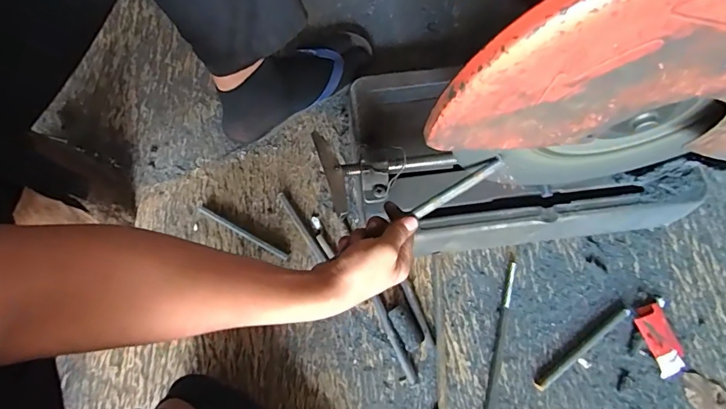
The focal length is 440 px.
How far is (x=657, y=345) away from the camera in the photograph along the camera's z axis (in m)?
0.56

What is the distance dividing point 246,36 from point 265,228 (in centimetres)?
26.6

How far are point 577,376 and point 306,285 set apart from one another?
1.322 ft

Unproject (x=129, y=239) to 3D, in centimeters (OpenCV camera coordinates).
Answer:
(-16.4, 2.4, 30.9)

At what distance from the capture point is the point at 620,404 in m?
0.55

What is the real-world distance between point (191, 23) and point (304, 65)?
0.21 meters

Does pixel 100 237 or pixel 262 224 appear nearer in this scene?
pixel 100 237

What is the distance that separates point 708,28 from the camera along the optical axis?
0.836 ft

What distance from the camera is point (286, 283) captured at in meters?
0.36

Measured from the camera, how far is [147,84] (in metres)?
0.73

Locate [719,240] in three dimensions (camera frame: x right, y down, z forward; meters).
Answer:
(0.501, 0.050, 0.619)

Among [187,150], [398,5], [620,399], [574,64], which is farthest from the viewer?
[398,5]

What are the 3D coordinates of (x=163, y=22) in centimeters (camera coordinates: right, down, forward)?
(-35.2, -32.1, 77.6)

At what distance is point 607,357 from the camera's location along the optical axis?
0.57 metres

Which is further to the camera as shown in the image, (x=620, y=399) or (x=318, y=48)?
(x=318, y=48)

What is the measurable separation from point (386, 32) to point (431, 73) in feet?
0.55

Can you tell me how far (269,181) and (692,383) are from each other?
62.3 centimetres

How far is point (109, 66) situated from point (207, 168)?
0.27 m

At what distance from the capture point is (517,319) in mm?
588

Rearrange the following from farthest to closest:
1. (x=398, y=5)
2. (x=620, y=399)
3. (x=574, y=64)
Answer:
(x=398, y=5)
(x=620, y=399)
(x=574, y=64)

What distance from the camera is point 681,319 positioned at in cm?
58.4

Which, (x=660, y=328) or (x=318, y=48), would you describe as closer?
(x=660, y=328)

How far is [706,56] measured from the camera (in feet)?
0.91
